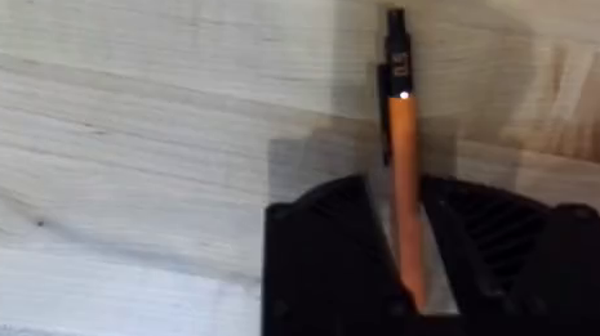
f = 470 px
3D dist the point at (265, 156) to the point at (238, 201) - 2.5 cm
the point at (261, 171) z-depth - 20.5 cm
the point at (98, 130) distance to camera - 19.5 cm
